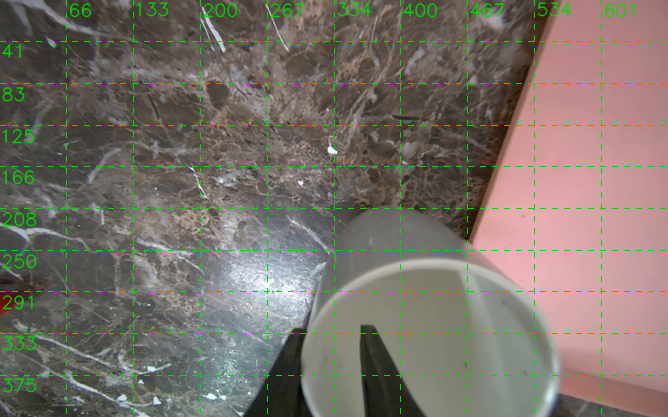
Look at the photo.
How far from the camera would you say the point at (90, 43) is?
6.3 inches
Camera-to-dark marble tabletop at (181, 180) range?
7.0 inches
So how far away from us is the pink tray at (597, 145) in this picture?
5.5 inches
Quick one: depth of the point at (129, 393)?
9.4 inches
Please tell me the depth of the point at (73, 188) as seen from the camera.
7.4 inches
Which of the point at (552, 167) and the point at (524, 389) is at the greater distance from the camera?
the point at (552, 167)
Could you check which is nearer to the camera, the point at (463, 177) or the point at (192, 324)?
the point at (463, 177)
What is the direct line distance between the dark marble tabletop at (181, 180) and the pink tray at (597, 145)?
11.0 inches
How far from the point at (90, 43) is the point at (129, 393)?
11.8 inches
